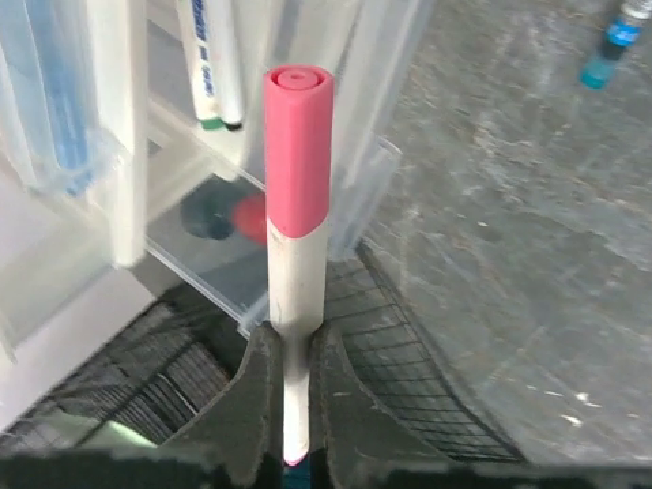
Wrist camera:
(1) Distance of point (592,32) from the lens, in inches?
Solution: 8.6 in.
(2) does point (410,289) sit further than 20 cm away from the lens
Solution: Yes.
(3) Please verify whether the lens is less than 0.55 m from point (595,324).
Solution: Yes.
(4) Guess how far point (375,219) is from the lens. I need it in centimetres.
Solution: 34.9 cm.
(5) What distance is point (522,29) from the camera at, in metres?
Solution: 0.234 m.
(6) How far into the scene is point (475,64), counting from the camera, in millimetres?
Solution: 254 mm.
